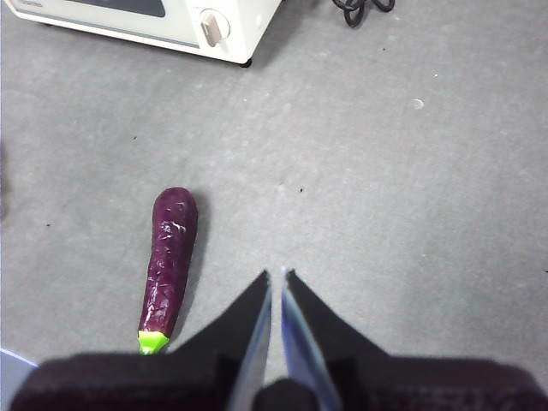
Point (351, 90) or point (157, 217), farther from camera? Point (351, 90)
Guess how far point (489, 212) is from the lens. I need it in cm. Approximately 38.9 cm
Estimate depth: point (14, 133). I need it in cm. Approximately 48.2 cm
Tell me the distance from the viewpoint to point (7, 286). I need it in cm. Approximately 38.9 cm
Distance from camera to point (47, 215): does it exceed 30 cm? Yes
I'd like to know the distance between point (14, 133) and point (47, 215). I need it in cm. Approximately 13.9 cm
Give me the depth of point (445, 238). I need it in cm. Approximately 37.9 cm
